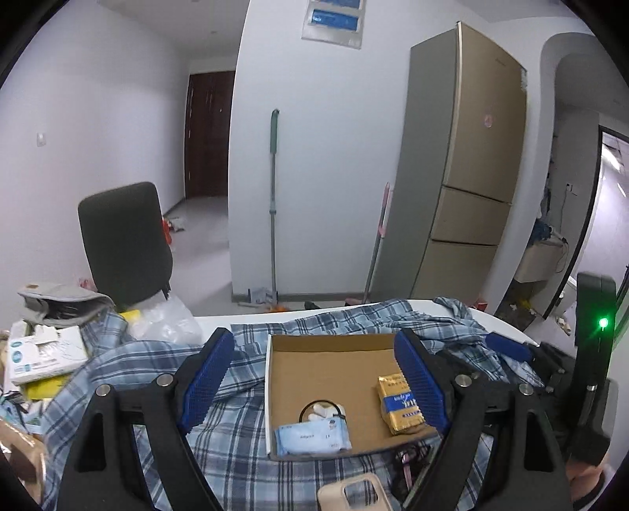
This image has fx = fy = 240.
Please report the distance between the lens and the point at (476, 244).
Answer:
~40.9 in
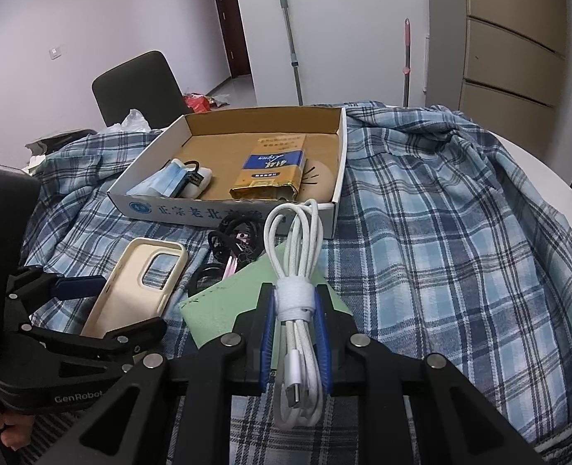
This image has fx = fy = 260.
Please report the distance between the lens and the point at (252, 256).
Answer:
~6.8 in
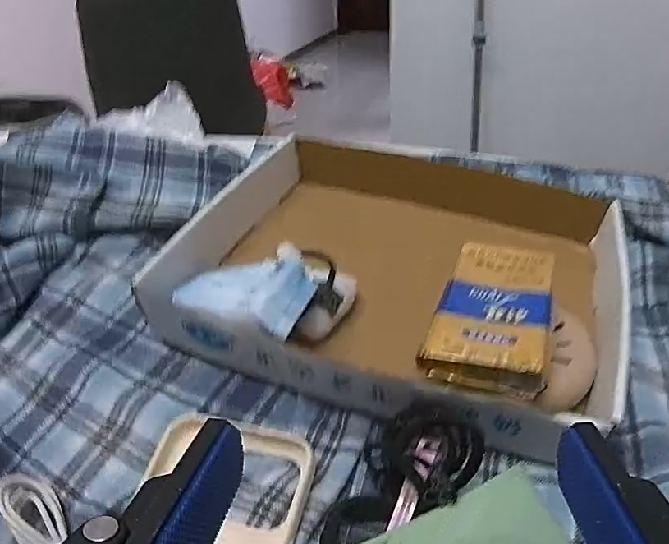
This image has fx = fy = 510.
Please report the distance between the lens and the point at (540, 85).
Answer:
~47.5 in
